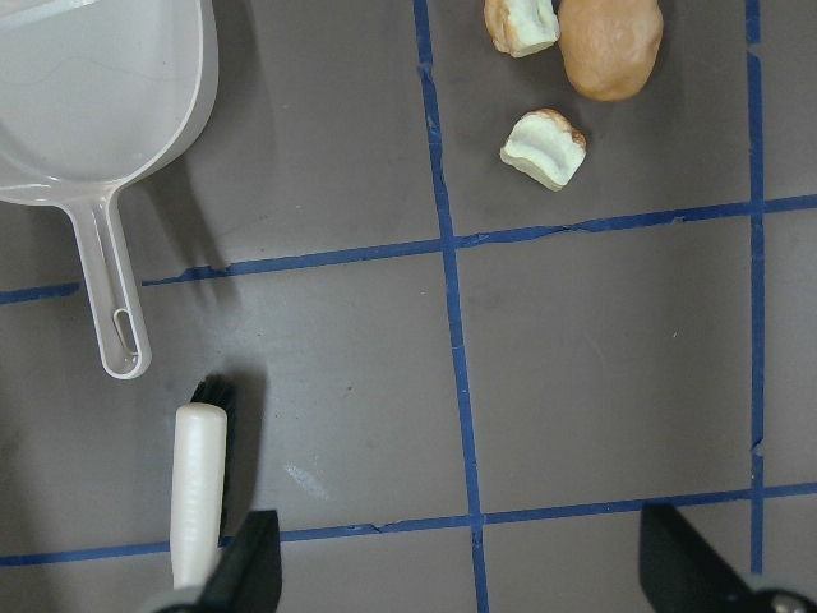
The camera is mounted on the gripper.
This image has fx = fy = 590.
<question>Need the left-right offset of the brush handle seen at (199, 447) wrt the fingertips.
(a) left by 17.1 cm (b) right by 17.1 cm</question>
<answer>a</answer>
<question>how far forward must the claw go to be level with the brush handle seen at (199, 447)
(a) 43.8 cm (b) 69.4 cm (c) 27.7 cm (d) 109.9 cm</question>
<answer>c</answer>
